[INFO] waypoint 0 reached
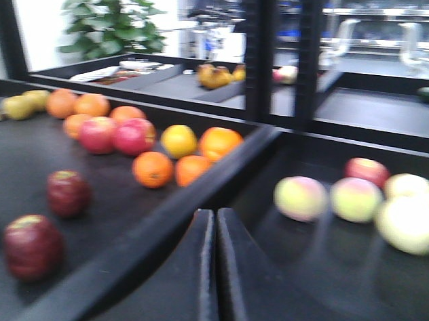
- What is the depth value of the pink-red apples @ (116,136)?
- 80.1 centimetres
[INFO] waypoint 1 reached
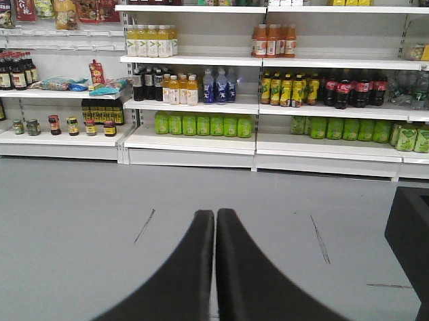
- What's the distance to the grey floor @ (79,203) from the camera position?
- 187.2 centimetres
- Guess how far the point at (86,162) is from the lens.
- 233.1 centimetres
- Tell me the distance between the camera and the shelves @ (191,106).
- 216.4 centimetres
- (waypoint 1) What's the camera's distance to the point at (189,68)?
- 223.1 centimetres
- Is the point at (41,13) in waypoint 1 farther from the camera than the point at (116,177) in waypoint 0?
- Yes
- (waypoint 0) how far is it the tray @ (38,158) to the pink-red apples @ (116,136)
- 20.3 centimetres
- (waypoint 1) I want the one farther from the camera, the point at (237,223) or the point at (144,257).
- The point at (144,257)
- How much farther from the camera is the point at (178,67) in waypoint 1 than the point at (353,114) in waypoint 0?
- 111.1 centimetres
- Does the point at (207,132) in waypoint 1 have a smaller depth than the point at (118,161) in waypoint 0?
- No
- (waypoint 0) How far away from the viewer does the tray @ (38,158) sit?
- 82.5 centimetres
